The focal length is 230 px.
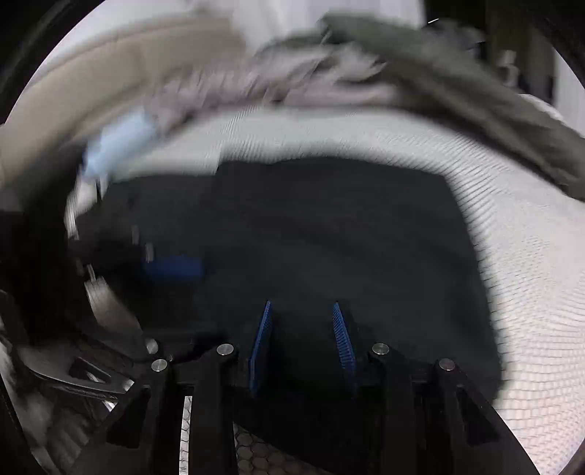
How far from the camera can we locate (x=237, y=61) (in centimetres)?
66.1

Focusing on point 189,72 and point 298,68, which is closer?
point 298,68

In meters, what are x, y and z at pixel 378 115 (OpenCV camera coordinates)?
(0.191, -0.320, 0.441)

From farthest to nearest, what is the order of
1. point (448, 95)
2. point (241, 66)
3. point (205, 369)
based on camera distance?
point (241, 66) > point (448, 95) > point (205, 369)

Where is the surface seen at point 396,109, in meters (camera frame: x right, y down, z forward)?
(0.250, -0.355, 0.443)

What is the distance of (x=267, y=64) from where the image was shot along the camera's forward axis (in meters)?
0.530

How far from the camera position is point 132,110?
0.720m

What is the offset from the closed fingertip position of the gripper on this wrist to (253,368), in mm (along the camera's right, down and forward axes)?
(-18, 9, -55)

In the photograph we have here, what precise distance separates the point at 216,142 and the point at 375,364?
1.800ft

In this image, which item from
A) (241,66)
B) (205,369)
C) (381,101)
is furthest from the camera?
(241,66)

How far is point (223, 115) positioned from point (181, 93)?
0.220 metres

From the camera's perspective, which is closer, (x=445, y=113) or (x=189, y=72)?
(x=445, y=113)

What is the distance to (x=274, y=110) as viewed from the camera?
0.574 metres

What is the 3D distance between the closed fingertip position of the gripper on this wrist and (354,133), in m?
0.374

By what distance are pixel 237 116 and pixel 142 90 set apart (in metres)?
0.830

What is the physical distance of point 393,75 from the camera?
388 millimetres

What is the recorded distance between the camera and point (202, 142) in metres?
0.496

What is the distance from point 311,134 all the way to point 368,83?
0.804 ft

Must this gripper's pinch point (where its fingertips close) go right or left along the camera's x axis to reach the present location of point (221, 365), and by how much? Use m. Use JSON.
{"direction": "left", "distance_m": 0.030}

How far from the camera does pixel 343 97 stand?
46.1cm

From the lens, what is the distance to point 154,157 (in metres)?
0.515

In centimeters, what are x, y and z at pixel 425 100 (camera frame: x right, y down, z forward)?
(31.4, -36.8, 39.2)

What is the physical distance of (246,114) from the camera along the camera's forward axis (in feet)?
1.967

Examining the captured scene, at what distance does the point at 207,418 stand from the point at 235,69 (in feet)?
3.156

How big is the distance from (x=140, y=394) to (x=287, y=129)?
20.19 inches

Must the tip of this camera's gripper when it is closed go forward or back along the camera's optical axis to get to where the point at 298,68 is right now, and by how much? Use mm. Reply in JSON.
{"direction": "forward", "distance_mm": 347}

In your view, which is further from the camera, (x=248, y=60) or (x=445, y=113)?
(x=248, y=60)
